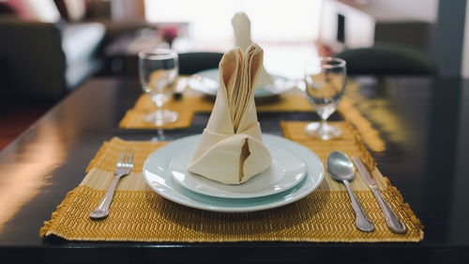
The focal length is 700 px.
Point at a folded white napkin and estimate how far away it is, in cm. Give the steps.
Pixel: (234, 123)
Edge pixels: (225, 182), (248, 47)
Apparent size = √((248 − 225)² + (182 − 47)²) = 137 px
Real size ≈ 19.8 cm
Depth = focal length × real size / apparent size = 700 × 19.8 / 137 = 101.2 cm
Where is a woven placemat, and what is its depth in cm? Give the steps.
Pixel: (225, 226)
Edge pixels: (56, 209), (408, 207)
Apparent size = √((408 − 56)² + (209 − 207)²) = 352 px
Real size ≈ 48.7 cm
Depth = focal length × real size / apparent size = 700 × 48.7 / 352 = 96.8 cm
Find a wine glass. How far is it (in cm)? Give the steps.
Pixel: (325, 93)
Edge pixels: (323, 139), (326, 57)
Apparent size = √((326 − 323)² + (139 − 57)²) = 82 px
Real size ≈ 15.2 cm
Depth = focal length × real size / apparent size = 700 × 15.2 / 82 = 129.8 cm
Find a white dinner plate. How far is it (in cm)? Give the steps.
Pixel: (219, 204)
Edge pixels: (144, 178), (321, 179)
Apparent size = √((321 − 144)² + (179 − 178)²) = 177 px
Real size ≈ 25.2 cm
Depth = focal length × real size / apparent size = 700 × 25.2 / 177 = 99.7 cm
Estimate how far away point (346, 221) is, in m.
0.966
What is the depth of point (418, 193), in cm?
105.6
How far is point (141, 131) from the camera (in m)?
1.346
